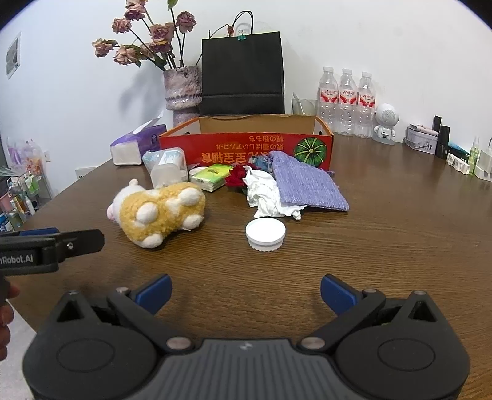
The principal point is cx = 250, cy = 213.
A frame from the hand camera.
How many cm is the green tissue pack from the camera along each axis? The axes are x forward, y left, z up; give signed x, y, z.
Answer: (34.2, 5.2, 6.9)
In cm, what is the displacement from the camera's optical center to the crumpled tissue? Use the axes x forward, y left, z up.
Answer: (27.9, -2.4, 3.3)
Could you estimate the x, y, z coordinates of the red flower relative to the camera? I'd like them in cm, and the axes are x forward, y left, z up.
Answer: (32.0, 1.3, 6.0)
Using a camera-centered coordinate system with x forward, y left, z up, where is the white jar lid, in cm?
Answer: (22.8, -1.9, -1.2)
